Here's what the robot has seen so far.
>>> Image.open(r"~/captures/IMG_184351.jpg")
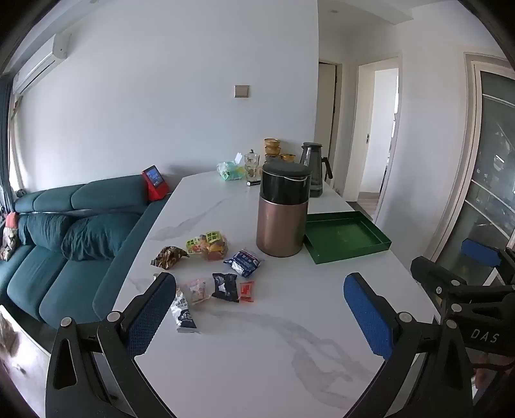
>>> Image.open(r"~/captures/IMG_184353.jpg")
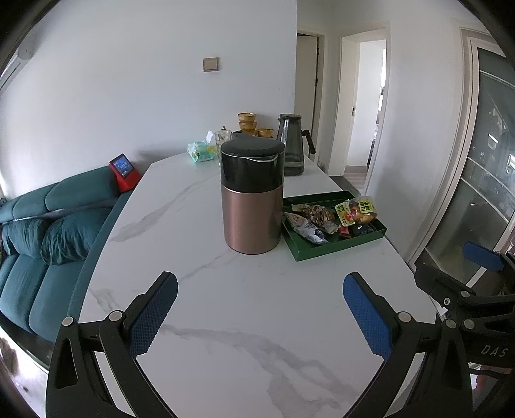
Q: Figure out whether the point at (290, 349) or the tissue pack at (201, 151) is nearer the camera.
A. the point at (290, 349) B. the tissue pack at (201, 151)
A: A
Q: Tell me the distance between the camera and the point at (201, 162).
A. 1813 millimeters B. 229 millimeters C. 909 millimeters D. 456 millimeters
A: C
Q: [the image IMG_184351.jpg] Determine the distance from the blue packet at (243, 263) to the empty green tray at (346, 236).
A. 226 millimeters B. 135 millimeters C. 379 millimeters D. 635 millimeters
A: C
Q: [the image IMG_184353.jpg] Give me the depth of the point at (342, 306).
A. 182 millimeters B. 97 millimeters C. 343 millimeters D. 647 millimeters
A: C
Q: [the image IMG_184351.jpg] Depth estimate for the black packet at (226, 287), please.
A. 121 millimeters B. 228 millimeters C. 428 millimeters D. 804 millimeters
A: C
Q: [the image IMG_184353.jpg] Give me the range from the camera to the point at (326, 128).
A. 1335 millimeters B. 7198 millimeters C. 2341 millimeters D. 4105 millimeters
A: C
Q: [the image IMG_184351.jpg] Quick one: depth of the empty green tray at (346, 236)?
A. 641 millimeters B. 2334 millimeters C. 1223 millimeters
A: A
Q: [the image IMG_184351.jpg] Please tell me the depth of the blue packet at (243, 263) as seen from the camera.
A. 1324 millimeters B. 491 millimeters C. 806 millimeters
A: B
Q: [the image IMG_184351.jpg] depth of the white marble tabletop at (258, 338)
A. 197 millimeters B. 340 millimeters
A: B
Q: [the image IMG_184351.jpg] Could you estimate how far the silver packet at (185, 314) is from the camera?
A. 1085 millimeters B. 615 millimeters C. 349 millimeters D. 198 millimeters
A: C
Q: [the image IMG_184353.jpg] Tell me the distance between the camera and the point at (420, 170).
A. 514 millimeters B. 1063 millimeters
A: B
